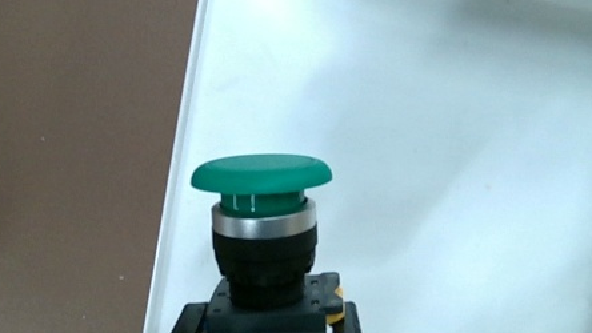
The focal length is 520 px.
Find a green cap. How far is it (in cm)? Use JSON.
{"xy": [254, 184], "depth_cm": 13.5}
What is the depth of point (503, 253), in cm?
22.7
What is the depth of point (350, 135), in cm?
22.1
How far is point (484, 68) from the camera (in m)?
0.218
